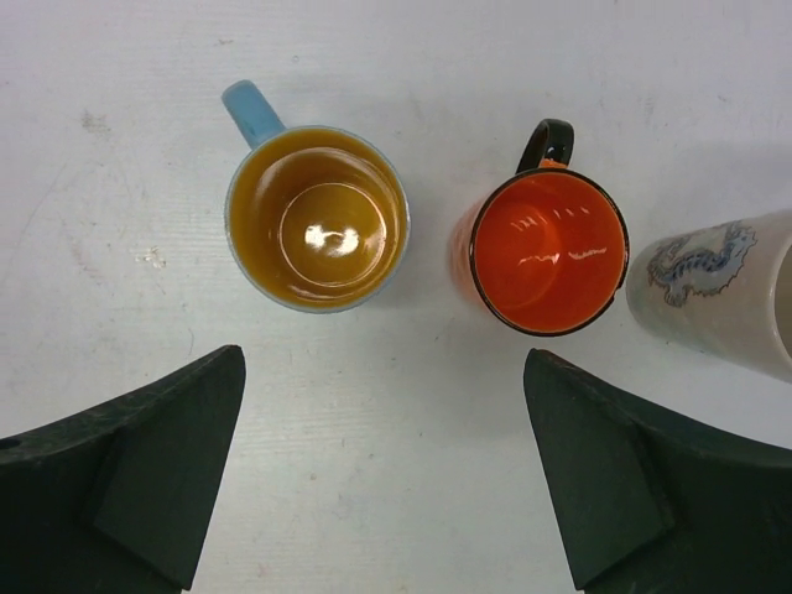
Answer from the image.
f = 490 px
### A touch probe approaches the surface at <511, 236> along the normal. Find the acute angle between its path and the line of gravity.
Roughly 6 degrees.

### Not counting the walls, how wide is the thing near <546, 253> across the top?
Roughly 8.2 centimeters.

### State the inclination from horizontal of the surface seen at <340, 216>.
Roughly 15 degrees.

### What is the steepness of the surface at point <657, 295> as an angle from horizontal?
Roughly 85 degrees.

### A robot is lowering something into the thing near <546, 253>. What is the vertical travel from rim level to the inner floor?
Roughly 8.1 centimeters.

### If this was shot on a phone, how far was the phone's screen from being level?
Roughly 5 degrees.

